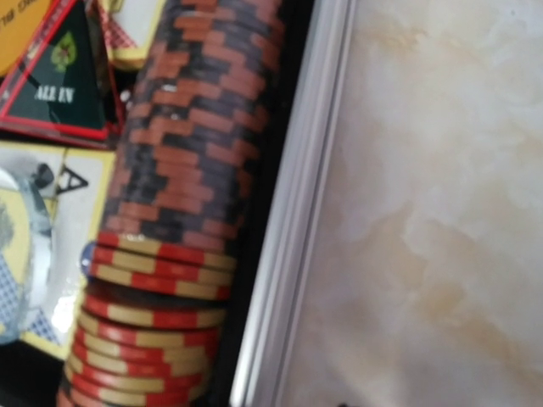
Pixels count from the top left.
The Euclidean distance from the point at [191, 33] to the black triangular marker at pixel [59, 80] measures 6.4cm.
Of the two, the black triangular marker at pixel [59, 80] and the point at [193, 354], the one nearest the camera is the point at [193, 354].
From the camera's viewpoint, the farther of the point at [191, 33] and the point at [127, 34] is the point at [127, 34].
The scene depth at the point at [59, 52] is 13.7cm.
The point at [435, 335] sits 10.9cm from the camera.
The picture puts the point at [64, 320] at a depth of 11.9cm.
